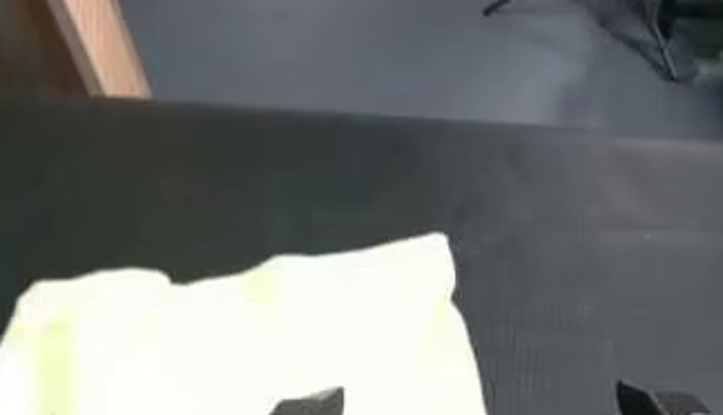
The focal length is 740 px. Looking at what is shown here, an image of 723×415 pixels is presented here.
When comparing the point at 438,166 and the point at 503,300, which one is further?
the point at 438,166

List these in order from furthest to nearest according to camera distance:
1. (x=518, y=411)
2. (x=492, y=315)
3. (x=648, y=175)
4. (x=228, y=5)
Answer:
(x=228, y=5) > (x=648, y=175) > (x=492, y=315) > (x=518, y=411)

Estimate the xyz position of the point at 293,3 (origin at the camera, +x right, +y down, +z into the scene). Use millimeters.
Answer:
(-207, -644, 2378)

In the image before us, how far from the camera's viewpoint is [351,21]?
7.361 feet

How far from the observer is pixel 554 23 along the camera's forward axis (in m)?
2.102

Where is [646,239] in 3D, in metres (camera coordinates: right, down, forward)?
(0.113, 0.013, 0.279)

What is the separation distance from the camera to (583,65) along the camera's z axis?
6.237 ft

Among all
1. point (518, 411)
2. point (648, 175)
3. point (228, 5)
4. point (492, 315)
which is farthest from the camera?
point (228, 5)

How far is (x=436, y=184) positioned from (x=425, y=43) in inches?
72.13

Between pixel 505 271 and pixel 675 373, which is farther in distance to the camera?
pixel 505 271

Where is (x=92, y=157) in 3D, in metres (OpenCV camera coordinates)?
(-0.124, -0.023, 0.360)

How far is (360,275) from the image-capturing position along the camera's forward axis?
0.915 feet

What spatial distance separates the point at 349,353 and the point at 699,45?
196.4 centimetres

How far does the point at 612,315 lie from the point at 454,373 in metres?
0.062

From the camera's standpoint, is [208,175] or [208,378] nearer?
[208,378]

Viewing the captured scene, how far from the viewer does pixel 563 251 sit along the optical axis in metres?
0.280

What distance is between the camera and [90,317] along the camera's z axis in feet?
0.873

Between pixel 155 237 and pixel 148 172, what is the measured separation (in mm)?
46

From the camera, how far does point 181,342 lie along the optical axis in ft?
0.853

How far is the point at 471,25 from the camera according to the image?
7.027 feet

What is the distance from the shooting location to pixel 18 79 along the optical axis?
3.677ft

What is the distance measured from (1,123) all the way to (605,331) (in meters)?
0.312

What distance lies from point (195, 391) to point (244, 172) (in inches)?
4.71
